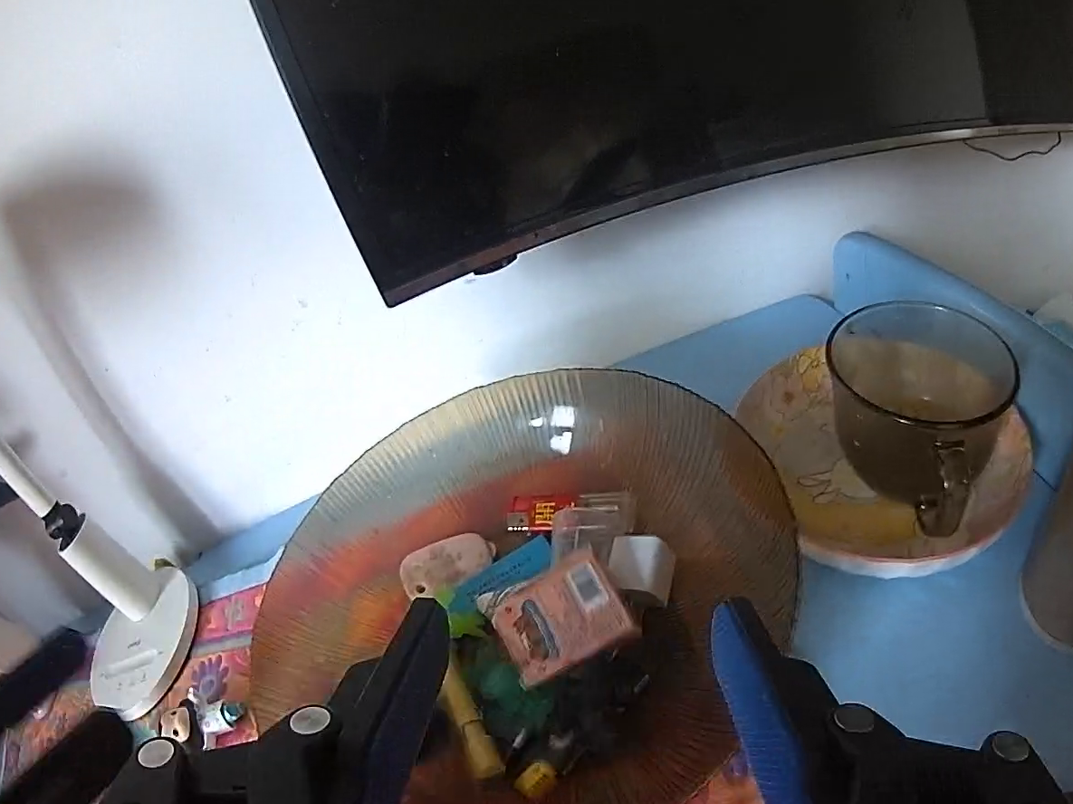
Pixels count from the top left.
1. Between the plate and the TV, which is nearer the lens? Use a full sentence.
Looking at the TV and the plate, the camera sits closer to the TV.
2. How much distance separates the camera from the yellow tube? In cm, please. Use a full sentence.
Relative to the camera, the yellow tube sits at a depth of 22.2 cm.
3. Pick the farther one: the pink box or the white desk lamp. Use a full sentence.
Of the two, the pink box and the white desk lamp, the farther is the white desk lamp.
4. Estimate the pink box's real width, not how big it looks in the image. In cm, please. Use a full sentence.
The pink box is approximately 5.9 cm in width.
